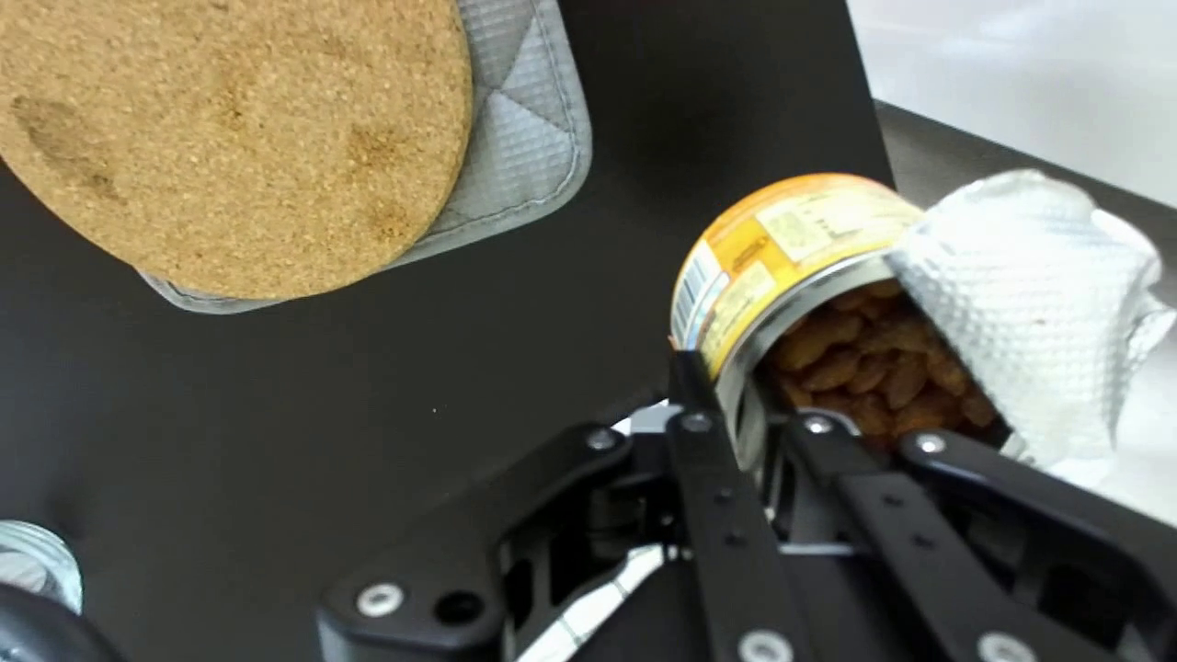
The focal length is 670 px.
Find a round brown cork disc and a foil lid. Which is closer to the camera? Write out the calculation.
Round brown cork disc: at (234, 131), depth ≈ 25.6 cm
Foil lid: at (1027, 269), depth ≈ 13.4 cm
Compare the depths: 13.4 < 25.6
Closer: foil lid
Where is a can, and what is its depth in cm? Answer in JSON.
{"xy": [791, 249], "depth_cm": 15.7}
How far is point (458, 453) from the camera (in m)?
0.355
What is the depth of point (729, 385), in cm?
15.7
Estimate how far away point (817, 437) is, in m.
0.126
